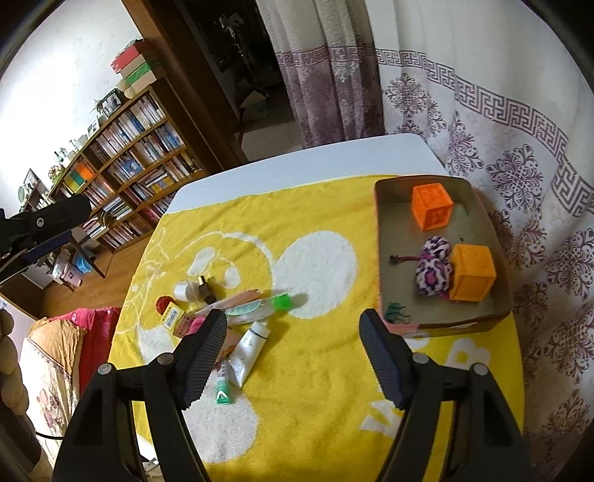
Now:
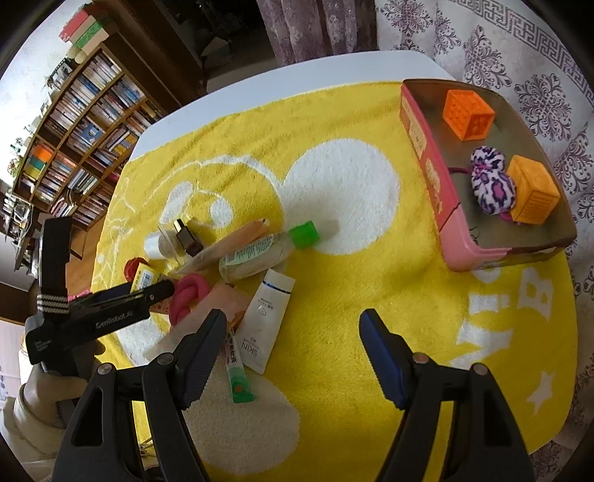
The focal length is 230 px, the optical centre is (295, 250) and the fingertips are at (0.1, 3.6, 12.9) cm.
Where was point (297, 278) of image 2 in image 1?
[272, 330]
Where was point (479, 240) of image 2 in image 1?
[409, 316]
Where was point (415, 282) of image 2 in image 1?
[351, 343]
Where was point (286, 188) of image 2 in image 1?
[277, 267]
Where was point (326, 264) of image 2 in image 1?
[293, 323]
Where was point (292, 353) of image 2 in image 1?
[261, 377]
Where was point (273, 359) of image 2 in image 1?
[248, 379]
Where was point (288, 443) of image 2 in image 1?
[248, 440]
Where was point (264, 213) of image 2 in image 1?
[260, 283]
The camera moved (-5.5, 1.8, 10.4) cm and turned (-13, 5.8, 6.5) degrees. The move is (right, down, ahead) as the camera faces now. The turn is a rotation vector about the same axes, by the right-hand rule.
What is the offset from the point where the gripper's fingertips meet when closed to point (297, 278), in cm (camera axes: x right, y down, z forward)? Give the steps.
Same point in image 1: (272, 330)
Lens distortion: small
Corrected for the turn = (272, 330) rotated by (13, -5.8, -6.5) degrees = (256, 279)
Parallax in x = 256 - 297 = -41 px
Pixels from centre = 256 - 295 = -39 px
Depth = (focal length * move right - pixels from centre * move ahead) / parallax = (230 * (-5.5) - (-39) * 10.4) / (-41) = (-1265 - (-405.6)) / (-41) = -859.4 / (-41) = 21.0 cm
Right of the camera = (x - centre x) * depth / focal length = (297 - 295) * 21.0 / 230 = 0.2 cm
Down from the camera = (y - centre y) * depth / focal length = (278 - 250) * 21.0 / 230 = 2.6 cm
From the fingertips = (right, down, depth) - fingertips = (0.2, 2.6, 21.0) - (0.1, 3.6, 12.9) = (0.1, -1.0, 8.1) cm
Would the fingertips close on that exact spot? no
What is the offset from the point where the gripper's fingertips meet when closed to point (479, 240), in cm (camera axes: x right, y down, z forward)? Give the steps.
Same point in image 1: (409, 316)
Lens distortion: too large to triangulate
Estimated depth ≈ 17.6 cm
Right of the camera ≈ 18.5 cm
Down from the camera ≈ -1.0 cm
From the fingertips = (right, down, depth) - fingertips = (18.5, -1.0, 17.6) - (0.1, 3.6, 12.9) = (18.4, -4.6, 4.7) cm
Would the fingertips close on that exact spot? no
